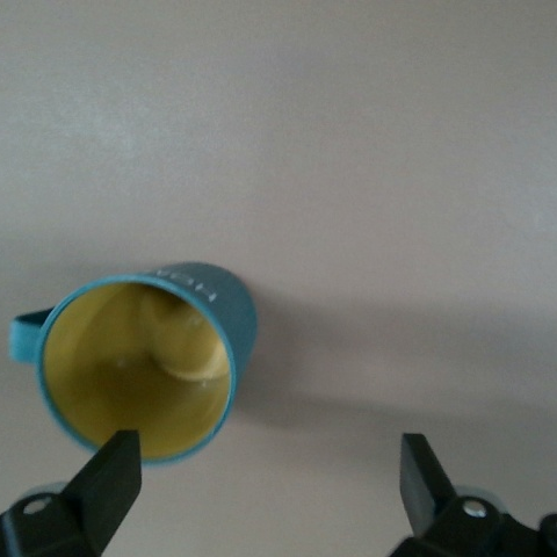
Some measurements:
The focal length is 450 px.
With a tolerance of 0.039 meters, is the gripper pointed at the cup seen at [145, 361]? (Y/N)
N.
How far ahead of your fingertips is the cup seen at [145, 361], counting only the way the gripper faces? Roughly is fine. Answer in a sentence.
Depth-wise, along the approach, the cup seen at [145, 361] lies in front of the fingers by 12 centimeters.
